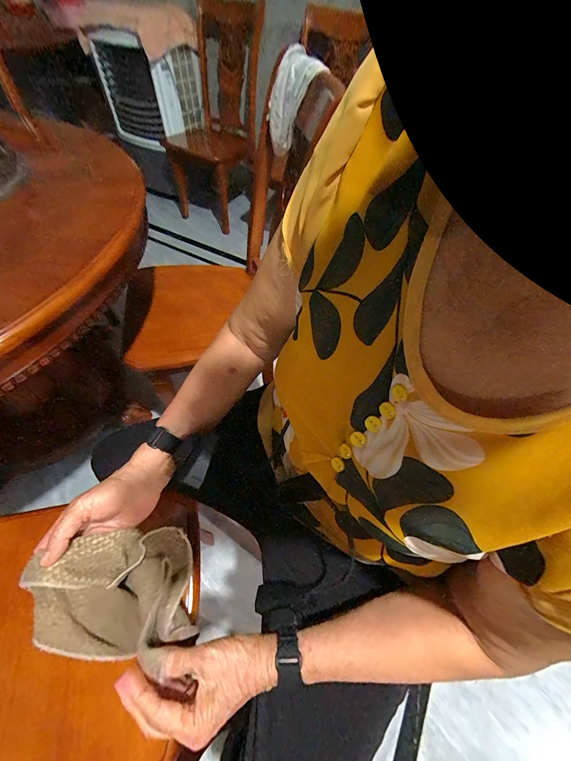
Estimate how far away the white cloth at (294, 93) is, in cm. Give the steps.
Endpoints: (320, 60), (273, 152)
Real size ≈ 22.9 cm
Apparent size = √((320 − 273)² + (152 − 60)²) = 103 px
Focal length ≈ 290 px
Distance = focal length × real size ÷ apparent size = 290 × 22.9 ÷ 103 = 64.5 cm
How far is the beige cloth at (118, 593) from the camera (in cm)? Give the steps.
Endpoints: (18, 583), (189, 581)
Real size ≈ 18.7 cm
Apparent size = √((189 − 18)² + (583 − 581)²) = 171 px
Distance = focal length × real size ÷ apparent size = 290 × 18.7 ÷ 171 = 31.7 cm
